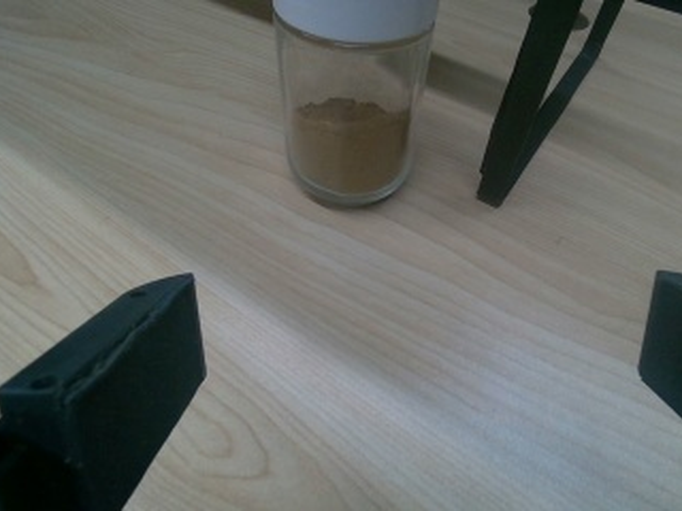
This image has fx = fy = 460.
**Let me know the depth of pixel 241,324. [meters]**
0.161

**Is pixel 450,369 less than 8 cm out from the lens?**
no

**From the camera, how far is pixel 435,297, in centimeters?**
17.1

